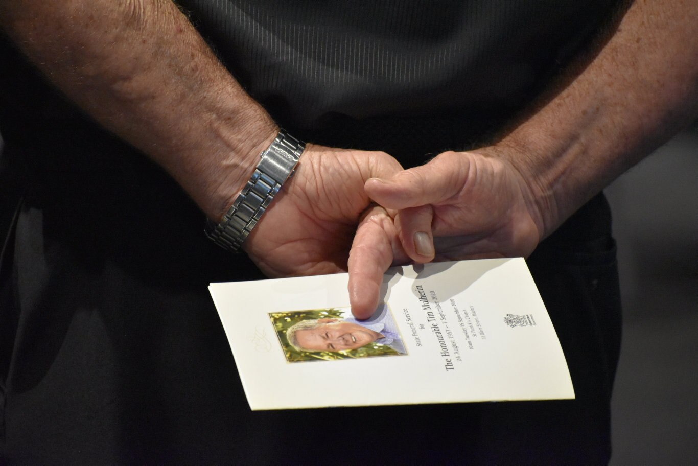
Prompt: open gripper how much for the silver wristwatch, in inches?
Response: 0.8

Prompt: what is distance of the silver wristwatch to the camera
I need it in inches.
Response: 19.7

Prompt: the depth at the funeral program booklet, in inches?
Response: 17.5

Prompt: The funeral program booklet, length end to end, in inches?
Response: 7.3

